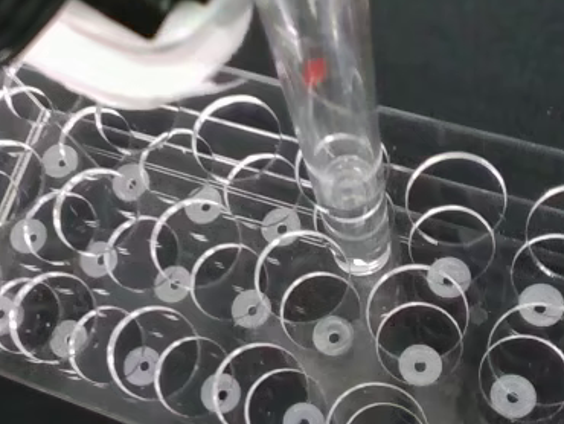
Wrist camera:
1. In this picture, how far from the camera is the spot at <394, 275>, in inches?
10.0 inches
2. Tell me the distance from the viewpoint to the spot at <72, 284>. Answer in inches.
10.5 inches
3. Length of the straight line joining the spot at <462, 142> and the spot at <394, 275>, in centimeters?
4.3 centimeters
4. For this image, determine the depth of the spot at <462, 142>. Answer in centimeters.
26.3 centimeters
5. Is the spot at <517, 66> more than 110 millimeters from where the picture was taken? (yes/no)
Yes
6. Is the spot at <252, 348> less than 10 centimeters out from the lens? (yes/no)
No
